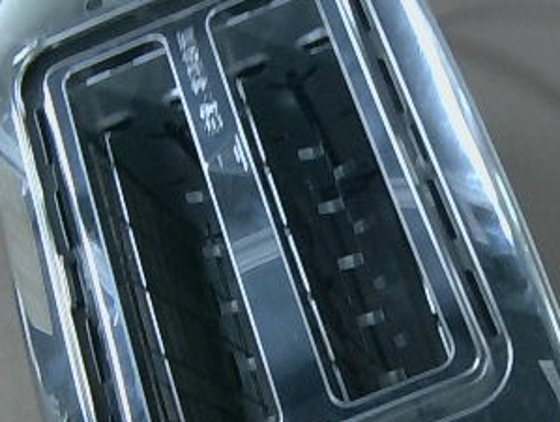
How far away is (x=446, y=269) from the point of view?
0.828ft

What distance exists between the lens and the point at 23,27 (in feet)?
1.083

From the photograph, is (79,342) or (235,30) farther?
(235,30)

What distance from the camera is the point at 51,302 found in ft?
0.932

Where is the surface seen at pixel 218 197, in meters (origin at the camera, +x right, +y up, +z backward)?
(-0.019, 0.004, -0.280)

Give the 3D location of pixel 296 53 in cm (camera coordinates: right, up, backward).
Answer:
(0.7, 5.9, -33.5)

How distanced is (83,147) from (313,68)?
0.302 ft

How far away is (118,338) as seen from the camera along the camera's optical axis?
27.4cm

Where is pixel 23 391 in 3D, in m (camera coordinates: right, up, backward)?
(-0.135, -0.096, -0.479)

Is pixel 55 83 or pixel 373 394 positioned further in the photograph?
pixel 55 83

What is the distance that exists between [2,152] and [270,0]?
0.348ft

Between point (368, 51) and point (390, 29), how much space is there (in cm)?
1.1

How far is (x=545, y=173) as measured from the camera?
0.441 m

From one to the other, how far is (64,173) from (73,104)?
28 mm

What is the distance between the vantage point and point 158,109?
1.112 ft

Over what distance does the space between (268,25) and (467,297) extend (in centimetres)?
13.1

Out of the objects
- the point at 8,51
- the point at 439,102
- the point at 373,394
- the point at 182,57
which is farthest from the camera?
the point at 8,51

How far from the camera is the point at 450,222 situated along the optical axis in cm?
25.8

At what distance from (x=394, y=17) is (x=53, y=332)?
14.9 centimetres

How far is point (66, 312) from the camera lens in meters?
0.281

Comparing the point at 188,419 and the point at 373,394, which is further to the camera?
the point at 188,419

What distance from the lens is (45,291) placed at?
0.286m

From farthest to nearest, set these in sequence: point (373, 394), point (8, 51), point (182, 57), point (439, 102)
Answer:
point (8, 51)
point (182, 57)
point (439, 102)
point (373, 394)
